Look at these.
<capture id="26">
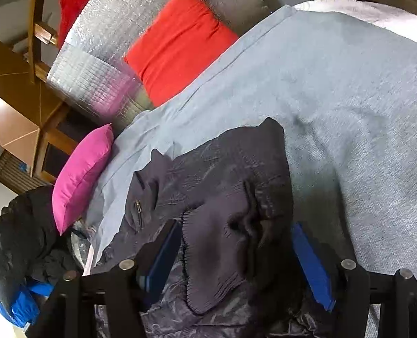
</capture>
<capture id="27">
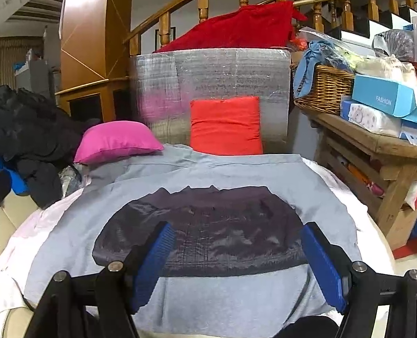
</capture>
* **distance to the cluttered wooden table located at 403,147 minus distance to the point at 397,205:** -5 in.
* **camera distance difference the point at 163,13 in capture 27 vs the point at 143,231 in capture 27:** 22 in.
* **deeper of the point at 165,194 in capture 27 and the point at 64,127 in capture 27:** The point at 64,127 in capture 27.
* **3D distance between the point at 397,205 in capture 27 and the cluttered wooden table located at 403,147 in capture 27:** 12 in.
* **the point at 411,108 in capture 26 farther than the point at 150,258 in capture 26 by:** 1 in.
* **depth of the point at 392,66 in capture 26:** 6 in.
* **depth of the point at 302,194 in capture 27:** 27 in.
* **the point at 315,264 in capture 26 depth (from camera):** 3 in.
